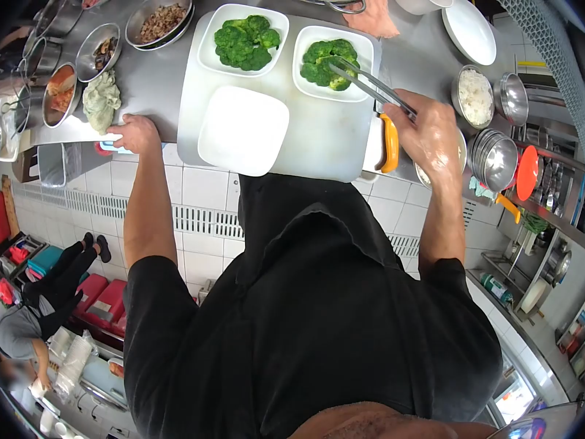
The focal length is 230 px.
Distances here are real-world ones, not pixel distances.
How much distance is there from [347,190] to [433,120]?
0.260 meters

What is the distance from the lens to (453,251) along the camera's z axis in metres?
0.277

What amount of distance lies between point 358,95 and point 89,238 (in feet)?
7.028

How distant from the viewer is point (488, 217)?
1.712 m

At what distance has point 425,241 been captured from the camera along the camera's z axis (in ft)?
1.036

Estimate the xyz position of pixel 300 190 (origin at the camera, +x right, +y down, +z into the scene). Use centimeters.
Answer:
(1.5, -5.6, 43.9)

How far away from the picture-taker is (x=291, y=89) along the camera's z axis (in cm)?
38.5

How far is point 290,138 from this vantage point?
1.375 feet

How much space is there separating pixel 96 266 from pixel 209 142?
6.761 ft

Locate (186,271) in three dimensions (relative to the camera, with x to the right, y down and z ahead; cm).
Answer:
(-82.0, 40.5, 156.7)

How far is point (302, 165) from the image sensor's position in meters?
0.434

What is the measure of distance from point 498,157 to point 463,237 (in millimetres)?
390

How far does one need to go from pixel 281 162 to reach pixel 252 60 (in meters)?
0.208

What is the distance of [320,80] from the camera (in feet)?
1.162

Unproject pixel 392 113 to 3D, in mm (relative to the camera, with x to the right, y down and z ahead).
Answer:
(128, -137, 246)

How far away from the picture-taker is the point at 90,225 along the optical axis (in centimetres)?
133.0

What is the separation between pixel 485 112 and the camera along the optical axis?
36.0 cm

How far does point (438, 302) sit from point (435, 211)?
0.126 metres
